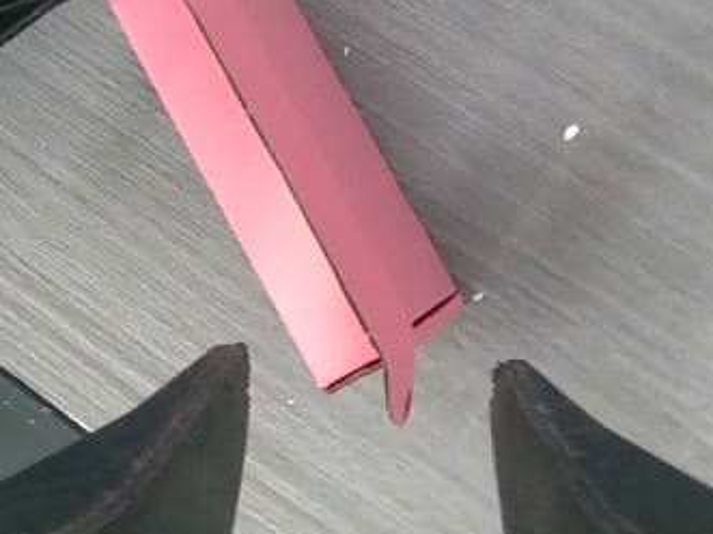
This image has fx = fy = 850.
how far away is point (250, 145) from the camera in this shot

20.8 cm

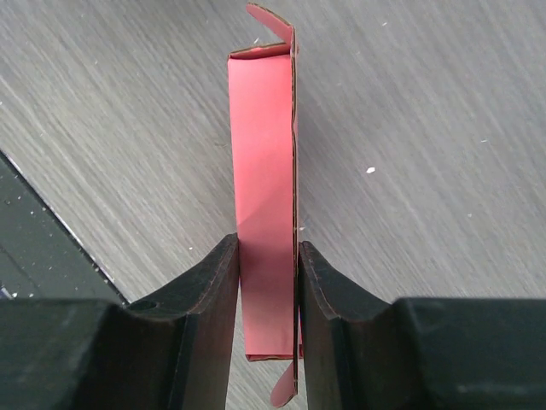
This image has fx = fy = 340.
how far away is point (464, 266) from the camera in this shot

24.5 cm

